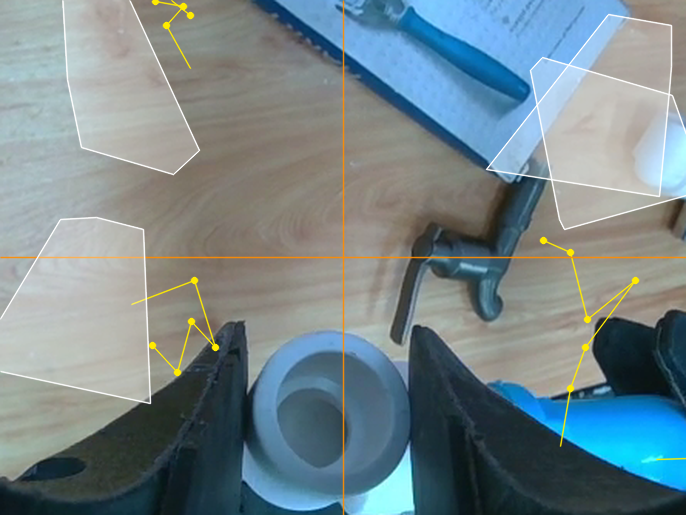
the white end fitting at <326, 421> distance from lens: 137 millimeters
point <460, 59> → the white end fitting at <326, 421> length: 255 millimeters
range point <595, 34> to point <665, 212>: 165 millimeters
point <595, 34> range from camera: 363 millimeters
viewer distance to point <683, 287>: 503 millimeters
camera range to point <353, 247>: 399 millimeters
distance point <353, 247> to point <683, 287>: 274 millimeters
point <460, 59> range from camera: 343 millimeters
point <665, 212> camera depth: 470 millimeters
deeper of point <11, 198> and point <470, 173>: Point <470, 173>
